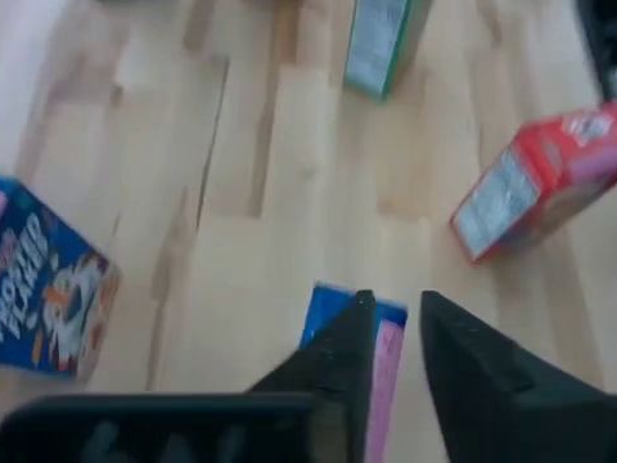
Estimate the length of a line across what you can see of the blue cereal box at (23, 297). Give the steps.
Actual span: about 7.6 cm
Opposite edges: (16, 367), (35, 198)
Span in pixels = sqrt((35 - 16)^2 + (367 - 198)^2) = 170 px
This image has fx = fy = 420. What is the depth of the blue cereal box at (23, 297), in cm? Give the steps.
Depth = focal length * actual span / span in pixels = 420 * 7.6 / 170 = 18.8 cm
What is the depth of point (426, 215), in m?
0.333
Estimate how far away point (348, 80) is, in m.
0.369
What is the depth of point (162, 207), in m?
0.301
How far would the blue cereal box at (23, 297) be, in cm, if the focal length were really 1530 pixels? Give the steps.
Depth = focal length * actual span / span in pixels = 1530 * 7.6 / 170 = 68.4 cm
